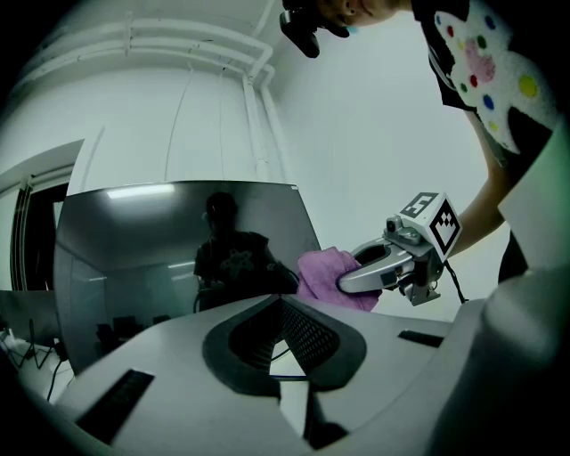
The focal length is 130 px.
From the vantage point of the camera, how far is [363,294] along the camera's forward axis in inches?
6.83

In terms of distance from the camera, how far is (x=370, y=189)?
678mm

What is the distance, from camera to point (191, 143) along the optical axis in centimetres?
62.4

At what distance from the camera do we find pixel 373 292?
171mm

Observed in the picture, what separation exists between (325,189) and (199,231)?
80.7 cm

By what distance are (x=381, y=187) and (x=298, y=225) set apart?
615 millimetres

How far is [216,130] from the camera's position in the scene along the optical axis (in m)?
0.733

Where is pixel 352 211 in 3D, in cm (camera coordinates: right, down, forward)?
(41.4, -9.6, 76.2)

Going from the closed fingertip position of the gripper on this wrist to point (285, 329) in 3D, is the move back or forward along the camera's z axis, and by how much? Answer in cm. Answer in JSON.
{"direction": "back", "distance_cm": 1.8}

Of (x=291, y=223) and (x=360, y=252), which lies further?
(x=291, y=223)

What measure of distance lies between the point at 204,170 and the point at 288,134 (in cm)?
76.3

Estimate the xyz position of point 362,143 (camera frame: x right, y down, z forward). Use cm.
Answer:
(47.3, -50.8, 67.3)

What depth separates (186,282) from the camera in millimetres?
188

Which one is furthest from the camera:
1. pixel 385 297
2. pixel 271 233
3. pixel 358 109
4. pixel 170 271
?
pixel 358 109

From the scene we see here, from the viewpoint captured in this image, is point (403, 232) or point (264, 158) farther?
point (264, 158)

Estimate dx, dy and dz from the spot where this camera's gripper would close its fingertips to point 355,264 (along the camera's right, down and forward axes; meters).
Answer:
(0.101, 0.002, 0.076)

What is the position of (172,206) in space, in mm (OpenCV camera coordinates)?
(-216, -41, 215)

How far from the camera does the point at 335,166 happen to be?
801 millimetres

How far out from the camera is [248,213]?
0.976 feet

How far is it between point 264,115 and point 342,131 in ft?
2.479

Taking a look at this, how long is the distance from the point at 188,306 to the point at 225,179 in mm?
693

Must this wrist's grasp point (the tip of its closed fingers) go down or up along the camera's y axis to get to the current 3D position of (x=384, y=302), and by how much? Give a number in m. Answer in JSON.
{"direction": "down", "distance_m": 0.278}

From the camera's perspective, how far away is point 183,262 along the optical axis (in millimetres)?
197

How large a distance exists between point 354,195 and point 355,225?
0.602 feet

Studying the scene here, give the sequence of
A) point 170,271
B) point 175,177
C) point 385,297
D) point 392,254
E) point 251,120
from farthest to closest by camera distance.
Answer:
point 251,120 → point 175,177 → point 385,297 → point 170,271 → point 392,254

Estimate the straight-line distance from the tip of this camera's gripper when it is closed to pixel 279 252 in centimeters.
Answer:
19.0

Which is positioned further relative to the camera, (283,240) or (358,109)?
(358,109)
